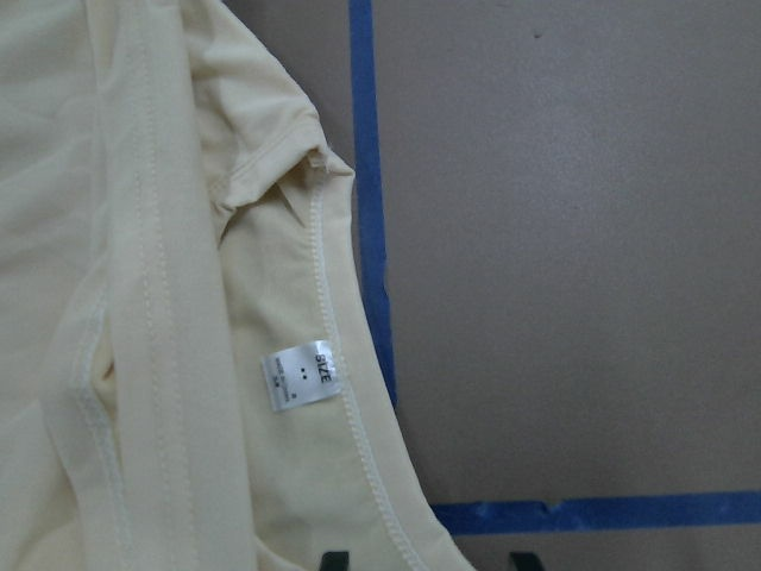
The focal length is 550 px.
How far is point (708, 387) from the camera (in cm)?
18.7
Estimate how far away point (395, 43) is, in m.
0.232
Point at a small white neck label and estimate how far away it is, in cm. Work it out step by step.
Pixel: (300, 374)
Opposite edges: (267, 385), (334, 365)
Size in the image = √((334 - 267)² + (385 - 365)²) = 70 px
Physical size ≈ 2.6 cm
Depth = focal length · physical size / size in the image = 550 · 2.6 / 70 = 20.4 cm
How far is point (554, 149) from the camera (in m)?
0.214
